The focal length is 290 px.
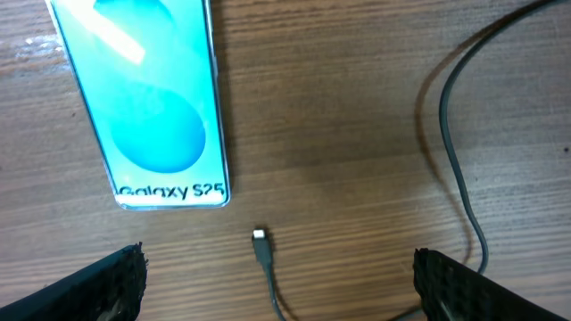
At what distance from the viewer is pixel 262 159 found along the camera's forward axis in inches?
7.06

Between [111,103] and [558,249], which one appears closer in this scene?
[111,103]

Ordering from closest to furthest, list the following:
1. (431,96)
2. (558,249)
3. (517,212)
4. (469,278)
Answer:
(469,278) → (431,96) → (517,212) → (558,249)

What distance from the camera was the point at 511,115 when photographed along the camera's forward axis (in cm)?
17.8

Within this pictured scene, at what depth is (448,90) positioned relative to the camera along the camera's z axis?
0.167 meters

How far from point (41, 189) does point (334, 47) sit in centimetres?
19.5

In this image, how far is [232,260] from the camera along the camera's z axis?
21.7 centimetres

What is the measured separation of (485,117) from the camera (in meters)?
0.177

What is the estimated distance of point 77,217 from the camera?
0.620 ft

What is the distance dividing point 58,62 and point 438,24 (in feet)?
0.646

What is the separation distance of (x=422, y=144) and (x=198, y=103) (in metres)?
0.138

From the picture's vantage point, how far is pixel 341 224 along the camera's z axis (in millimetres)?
208

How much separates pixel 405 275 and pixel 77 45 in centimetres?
27.0

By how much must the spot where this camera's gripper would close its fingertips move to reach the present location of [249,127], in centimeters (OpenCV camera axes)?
(-2.0, -5.4, 7.4)

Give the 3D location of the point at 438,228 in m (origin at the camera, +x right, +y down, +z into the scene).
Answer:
(0.116, 0.051, 0.218)

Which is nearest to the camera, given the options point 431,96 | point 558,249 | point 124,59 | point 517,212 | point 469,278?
point 469,278

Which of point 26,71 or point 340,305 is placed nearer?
point 26,71

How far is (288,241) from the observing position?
212mm

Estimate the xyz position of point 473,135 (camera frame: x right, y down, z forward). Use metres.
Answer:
(0.120, -0.016, 0.183)

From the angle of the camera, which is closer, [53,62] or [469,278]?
[469,278]

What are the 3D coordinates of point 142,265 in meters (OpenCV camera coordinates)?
(-0.048, 0.034, 0.095)

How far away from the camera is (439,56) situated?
15.8 centimetres

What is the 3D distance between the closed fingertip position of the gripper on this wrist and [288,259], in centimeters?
13.3

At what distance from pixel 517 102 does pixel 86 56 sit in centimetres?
24.1

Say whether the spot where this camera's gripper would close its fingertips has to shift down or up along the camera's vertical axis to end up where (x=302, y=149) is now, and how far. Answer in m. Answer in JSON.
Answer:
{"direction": "up", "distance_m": 0.041}

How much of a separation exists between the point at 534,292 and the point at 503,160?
165 mm

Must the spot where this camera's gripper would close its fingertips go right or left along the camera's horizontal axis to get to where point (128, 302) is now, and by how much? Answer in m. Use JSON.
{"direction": "left", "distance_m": 0.046}
